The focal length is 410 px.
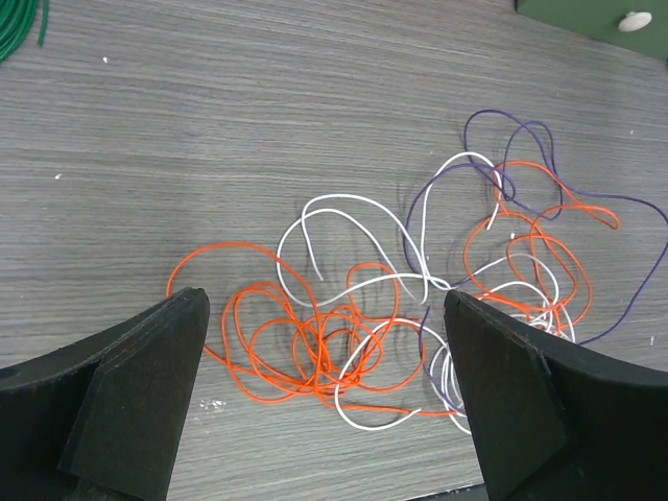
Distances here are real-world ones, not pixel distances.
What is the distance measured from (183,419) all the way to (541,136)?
339 mm

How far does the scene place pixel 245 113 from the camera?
0.259 metres

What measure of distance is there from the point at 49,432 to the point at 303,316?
202mm

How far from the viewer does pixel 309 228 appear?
270 mm

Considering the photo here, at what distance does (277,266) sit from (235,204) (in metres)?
0.047

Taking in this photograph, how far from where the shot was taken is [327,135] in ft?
0.907

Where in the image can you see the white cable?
(344, 197)

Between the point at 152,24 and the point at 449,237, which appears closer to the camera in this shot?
the point at 152,24

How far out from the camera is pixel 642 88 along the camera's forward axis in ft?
1.253

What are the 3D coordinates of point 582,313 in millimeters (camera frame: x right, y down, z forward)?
(211, 52, 346)

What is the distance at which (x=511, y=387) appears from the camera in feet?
0.317

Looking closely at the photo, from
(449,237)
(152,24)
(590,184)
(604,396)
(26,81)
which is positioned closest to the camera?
(604,396)

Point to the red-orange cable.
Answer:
[229, 244]

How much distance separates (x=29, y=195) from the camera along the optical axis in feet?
0.717

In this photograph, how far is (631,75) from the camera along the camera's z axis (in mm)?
378

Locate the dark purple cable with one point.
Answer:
(490, 111)

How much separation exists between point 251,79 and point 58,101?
10.9 cm

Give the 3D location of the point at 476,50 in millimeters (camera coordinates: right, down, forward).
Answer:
(111, -159, 319)

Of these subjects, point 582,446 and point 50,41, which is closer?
point 582,446

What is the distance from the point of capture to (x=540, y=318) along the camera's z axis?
1.049ft
